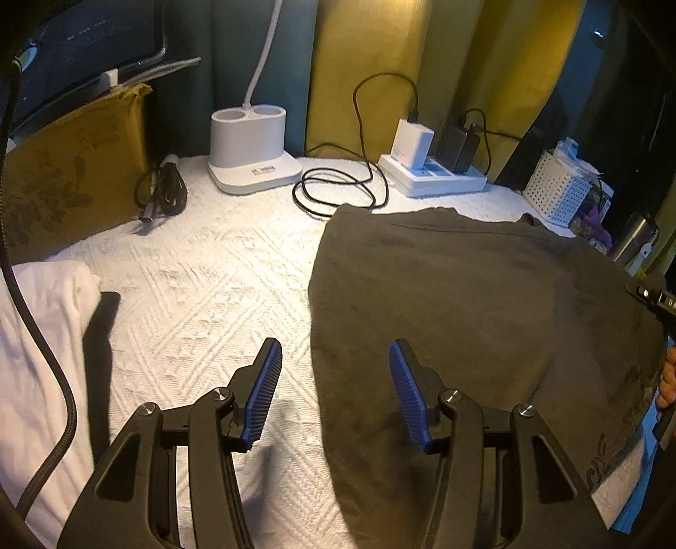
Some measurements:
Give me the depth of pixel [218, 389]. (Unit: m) 0.078 m.
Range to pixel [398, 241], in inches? 8.5 in.
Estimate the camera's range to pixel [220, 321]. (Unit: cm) 15.7 cm.
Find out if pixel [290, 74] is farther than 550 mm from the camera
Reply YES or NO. NO.
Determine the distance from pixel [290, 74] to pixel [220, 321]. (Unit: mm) 271 mm.
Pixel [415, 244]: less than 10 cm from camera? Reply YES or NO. NO.
